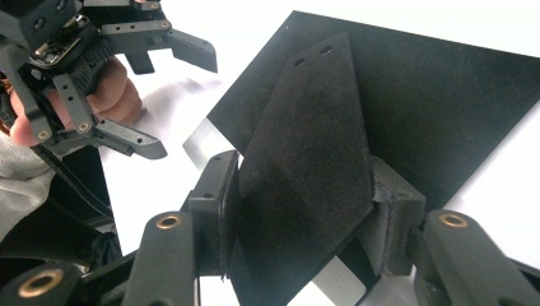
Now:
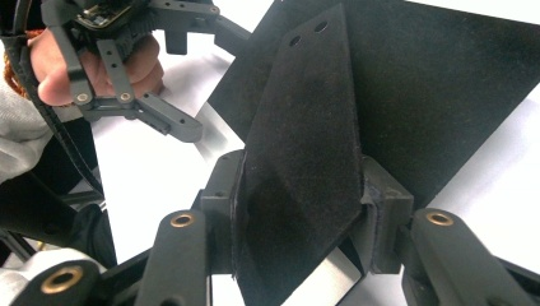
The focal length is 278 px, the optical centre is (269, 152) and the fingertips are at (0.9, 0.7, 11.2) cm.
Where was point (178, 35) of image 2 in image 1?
[140, 55]
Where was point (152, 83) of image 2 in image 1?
[127, 107]
